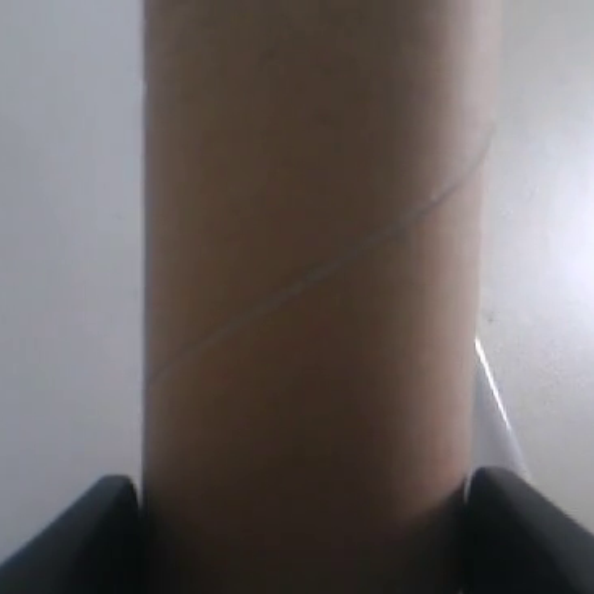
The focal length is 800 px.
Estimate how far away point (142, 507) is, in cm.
10.9
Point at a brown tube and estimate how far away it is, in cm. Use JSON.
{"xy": [317, 129], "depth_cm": 9.2}
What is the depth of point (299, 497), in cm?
9.8
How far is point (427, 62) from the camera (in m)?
0.094
